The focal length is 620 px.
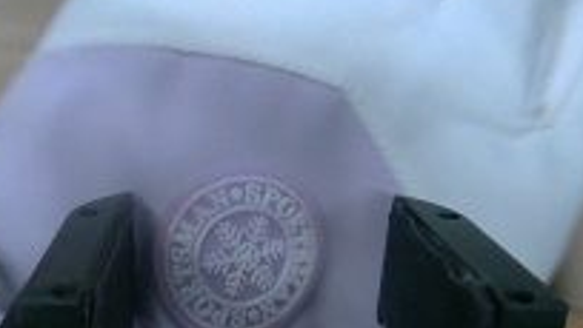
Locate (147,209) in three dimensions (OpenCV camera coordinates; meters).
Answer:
(-0.024, 0.008, 0.100)

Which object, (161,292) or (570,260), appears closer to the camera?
(161,292)

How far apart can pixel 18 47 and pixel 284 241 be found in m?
0.09

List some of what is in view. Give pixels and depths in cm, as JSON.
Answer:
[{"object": "round snowflake badge", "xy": [244, 258], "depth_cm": 10.3}]

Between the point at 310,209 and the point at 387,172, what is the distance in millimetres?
16

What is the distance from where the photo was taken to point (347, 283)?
11.0 cm

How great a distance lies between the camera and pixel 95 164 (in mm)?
100

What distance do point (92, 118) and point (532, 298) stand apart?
70mm

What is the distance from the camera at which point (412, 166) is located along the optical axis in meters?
0.12

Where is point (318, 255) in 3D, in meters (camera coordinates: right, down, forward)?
(0.004, 0.016, 0.108)

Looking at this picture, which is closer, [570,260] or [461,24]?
[461,24]

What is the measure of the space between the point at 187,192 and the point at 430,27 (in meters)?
0.05

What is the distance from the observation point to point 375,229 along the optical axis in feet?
0.37

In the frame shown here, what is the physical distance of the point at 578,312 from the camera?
5.66 inches

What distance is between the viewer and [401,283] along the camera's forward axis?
96mm

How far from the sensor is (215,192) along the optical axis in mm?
101

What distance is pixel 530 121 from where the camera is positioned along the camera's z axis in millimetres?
121

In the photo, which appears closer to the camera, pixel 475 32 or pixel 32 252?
pixel 32 252
